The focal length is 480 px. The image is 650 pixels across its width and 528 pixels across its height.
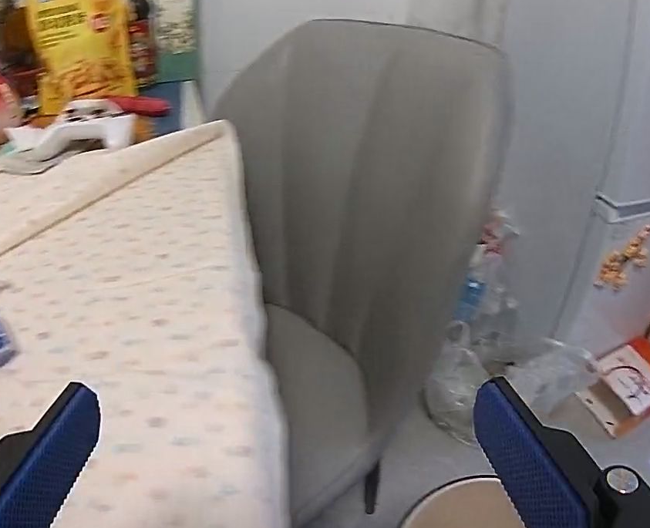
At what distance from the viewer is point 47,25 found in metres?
0.672

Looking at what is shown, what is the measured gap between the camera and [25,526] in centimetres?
6.5

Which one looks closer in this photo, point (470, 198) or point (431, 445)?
point (470, 198)

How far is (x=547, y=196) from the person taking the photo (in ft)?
3.331

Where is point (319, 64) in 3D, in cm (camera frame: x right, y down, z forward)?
(-0.4, -29.3, 65.6)

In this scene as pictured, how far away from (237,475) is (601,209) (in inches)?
35.79

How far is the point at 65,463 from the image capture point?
0.085 meters

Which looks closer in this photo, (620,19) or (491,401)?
(491,401)

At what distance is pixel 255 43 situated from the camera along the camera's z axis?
3.276 feet

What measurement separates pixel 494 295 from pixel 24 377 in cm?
105.8

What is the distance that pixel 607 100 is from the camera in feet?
2.536

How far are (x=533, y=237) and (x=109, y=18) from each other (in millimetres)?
1046

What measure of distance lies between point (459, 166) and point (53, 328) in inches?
15.81

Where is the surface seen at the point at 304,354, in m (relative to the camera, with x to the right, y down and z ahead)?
(-0.029, 0.135, 0.704)

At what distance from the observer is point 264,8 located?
96.0cm

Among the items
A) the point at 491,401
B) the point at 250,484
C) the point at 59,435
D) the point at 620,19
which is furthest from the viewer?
the point at 620,19

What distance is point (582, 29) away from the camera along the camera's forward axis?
0.772 meters

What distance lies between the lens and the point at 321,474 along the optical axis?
1.767 feet

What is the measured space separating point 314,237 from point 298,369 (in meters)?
0.199

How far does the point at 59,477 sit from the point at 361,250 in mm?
581

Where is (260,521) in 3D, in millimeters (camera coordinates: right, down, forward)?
(-30, 128, 209)

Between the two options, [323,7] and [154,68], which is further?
[323,7]

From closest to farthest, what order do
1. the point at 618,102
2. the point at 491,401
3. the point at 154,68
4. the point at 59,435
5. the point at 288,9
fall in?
the point at 59,435 → the point at 491,401 → the point at 618,102 → the point at 154,68 → the point at 288,9
